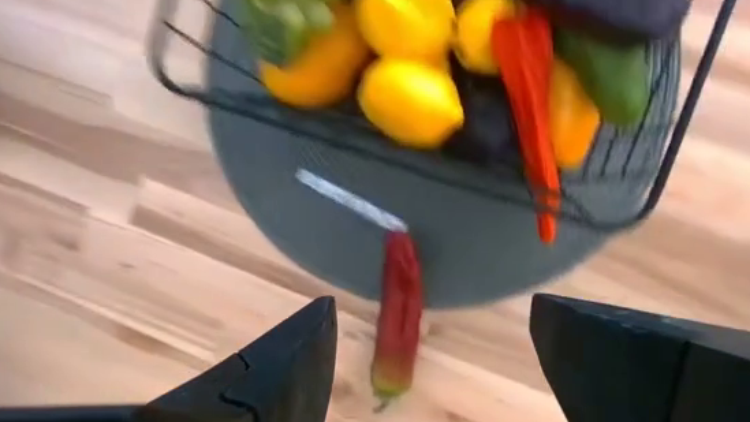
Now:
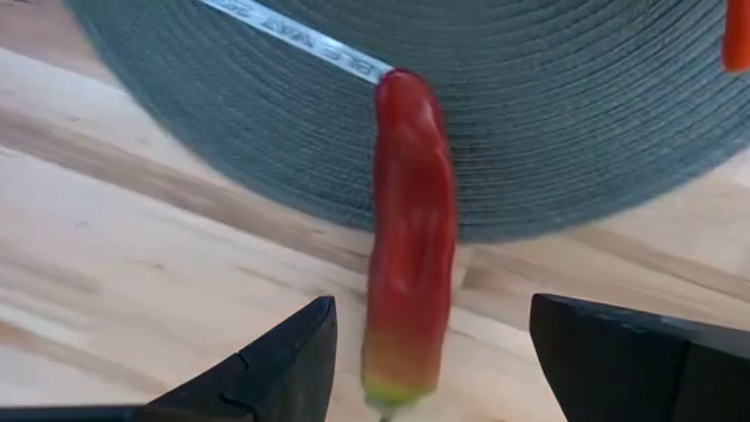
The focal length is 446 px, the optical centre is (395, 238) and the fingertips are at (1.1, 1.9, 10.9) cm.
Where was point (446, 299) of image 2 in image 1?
[416, 339]
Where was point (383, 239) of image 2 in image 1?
[385, 306]
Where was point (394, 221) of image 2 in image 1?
[391, 298]
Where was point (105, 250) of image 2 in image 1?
[229, 304]
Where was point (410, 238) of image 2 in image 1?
[399, 306]
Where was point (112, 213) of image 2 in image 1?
[235, 283]
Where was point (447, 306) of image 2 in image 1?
[417, 343]
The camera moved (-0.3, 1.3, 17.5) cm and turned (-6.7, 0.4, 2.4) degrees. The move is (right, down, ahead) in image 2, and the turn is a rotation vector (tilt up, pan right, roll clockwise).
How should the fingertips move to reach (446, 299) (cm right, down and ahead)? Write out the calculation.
In image 1: (416, 339)
Lens distortion: small
Corrected for the turn = (416, 339) rotated by (6.7, -0.4, -2.4) degrees = (416, 284)
Parallax in x = 416 - 446 = -30 px
Pixels from centre = 416 - 395 = 21 px
Depth = (focal length × move right - pixels from centre × move ahead) / parallax = (446 × (-0.3) - 21 × 17.5) / (-30) = (-133.8 - 367.5) / (-30) = -501.3 / (-30) = 16.7 cm
Right of the camera = (x - centre x) × depth / focal length = (446 - 395) × 16.7 / 446 = 1.9 cm
Down from the camera = (y - centre y) × depth / focal length = (299 - 238) × 16.7 / 446 = 2.3 cm
Offset = (right, down, depth) - fingertips = (1.9, 2.3, 16.7) - (1.1, 1.9, 10.9) = (0.8, 0.4, 5.8) cm
Would closing now pinch that exact spot? no
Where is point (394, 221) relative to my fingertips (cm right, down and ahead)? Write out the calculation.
In image 1: (391, 298)
Lens distortion: small
Corrected for the turn = (391, 298) rotated by (6.7, -0.4, -2.4) degrees = (389, 246)
Parallax in y = 246 - 221 = 25 px
Pixels from centre = 246 - 238 = 8 px
Depth = (focal length × move down - pixels from centre × move ahead) / parallax = (446 × 1.3 - 8 × 17.5) / 25 = (579.8 - 140) / 25 = 439.8 / 25 = 17.6 cm
Right of the camera = (x - centre x) × depth / focal length = (394 - 395) × 17.6 / 446 = 0.0 cm
Down from the camera = (y - centre y) × depth / focal length = (221 - 238) × 17.6 / 446 = -0.7 cm
Offset = (right, down, depth) - fingertips = (0.0, -0.7, 17.6) - (1.1, 1.9, 10.9) = (-1.1, -2.6, 6.7) cm
Would closing now pinch that exact spot? no
